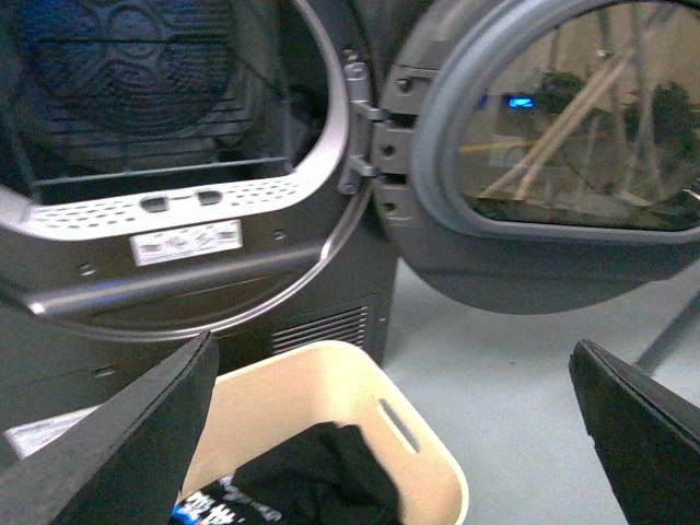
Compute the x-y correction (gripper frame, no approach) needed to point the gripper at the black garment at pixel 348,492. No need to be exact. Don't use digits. left: one centimetre, down: thirty-seven centimetres
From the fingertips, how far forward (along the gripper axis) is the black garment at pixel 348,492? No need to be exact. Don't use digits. twenty centimetres
